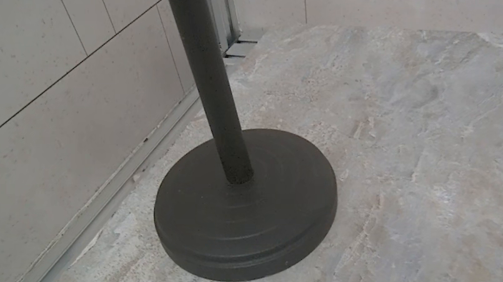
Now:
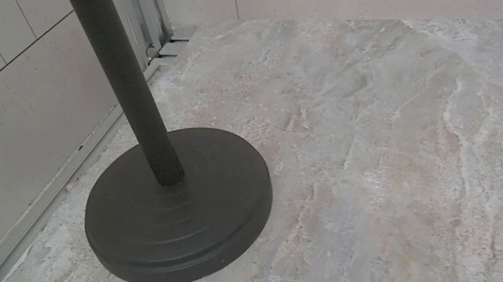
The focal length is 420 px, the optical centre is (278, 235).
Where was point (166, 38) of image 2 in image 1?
[233, 39]
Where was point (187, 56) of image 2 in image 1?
[255, 57]
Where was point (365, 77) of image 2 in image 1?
[435, 89]
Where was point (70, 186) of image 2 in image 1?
[138, 176]
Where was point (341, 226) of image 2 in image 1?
[407, 239]
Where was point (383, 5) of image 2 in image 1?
[457, 16]
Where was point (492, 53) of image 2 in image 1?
out of view
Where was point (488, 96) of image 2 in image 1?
out of view
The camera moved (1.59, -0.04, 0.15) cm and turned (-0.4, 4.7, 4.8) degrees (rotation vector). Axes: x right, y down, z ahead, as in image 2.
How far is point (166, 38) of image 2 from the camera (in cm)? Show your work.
In image 1: (233, 39)
Lens distortion: small, but non-square pixels can throw off triangulation
Depth by eye ≈ 42.2 cm
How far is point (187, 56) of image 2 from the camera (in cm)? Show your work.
In image 1: (255, 57)
Lens distortion: small, but non-square pixels can throw off triangulation
Depth by eye ≈ 37.2 cm
